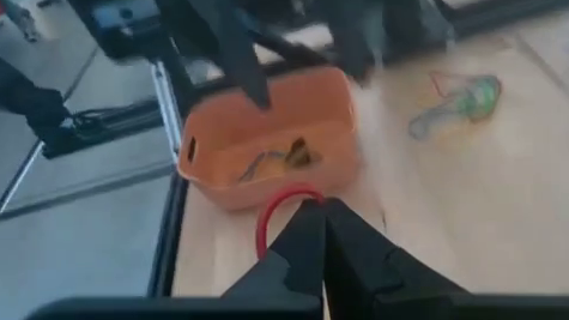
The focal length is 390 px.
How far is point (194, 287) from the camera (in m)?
0.405
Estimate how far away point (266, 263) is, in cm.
6.8
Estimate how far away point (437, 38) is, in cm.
57.9
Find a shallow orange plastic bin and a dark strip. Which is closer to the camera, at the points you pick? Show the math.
Shallow orange plastic bin: pixel (234, 132), depth ≈ 53.3 cm
Dark strip: pixel (16, 181), depth ≈ 241.8 cm
Depths: 53.3 < 241.8
Closer to the camera: shallow orange plastic bin
